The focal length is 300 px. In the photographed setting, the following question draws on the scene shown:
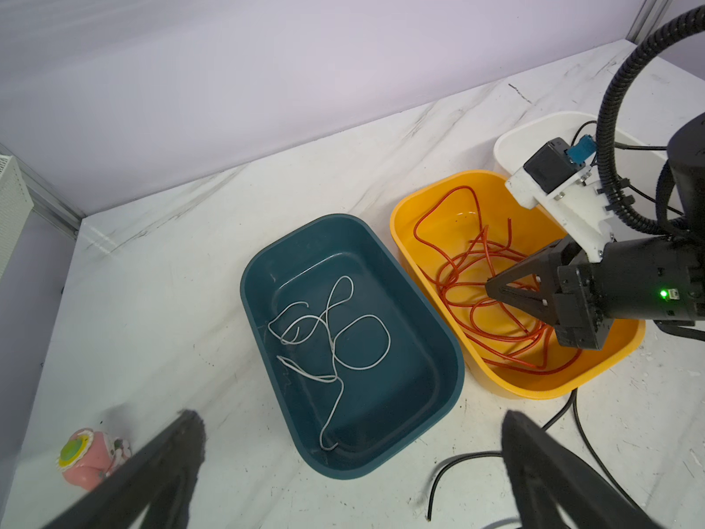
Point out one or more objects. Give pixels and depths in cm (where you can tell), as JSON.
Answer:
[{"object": "yellow tray", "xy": [526, 389]}, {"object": "teal tray", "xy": [397, 412], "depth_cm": 30.4}]

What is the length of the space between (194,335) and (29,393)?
8.62 inches

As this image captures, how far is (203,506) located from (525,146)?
1.855 ft

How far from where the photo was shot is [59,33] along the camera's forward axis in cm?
38.2

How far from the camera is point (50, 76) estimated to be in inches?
16.16

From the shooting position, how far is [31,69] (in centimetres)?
39.9

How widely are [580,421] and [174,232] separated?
0.577 meters

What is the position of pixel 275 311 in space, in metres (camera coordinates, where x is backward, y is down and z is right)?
(-0.378, 0.056, -0.097)

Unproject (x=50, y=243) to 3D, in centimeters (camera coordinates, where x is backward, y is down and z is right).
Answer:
(-50.0, -3.3, -50.6)

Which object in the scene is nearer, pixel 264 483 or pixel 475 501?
pixel 475 501

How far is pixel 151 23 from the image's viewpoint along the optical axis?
0.399 m

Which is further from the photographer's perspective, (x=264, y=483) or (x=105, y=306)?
(x=105, y=306)

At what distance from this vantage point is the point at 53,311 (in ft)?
1.489

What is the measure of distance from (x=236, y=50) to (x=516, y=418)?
547 millimetres

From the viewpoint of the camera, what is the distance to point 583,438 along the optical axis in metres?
0.275

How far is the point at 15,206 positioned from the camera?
31.7 cm

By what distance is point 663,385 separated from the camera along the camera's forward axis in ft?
0.943
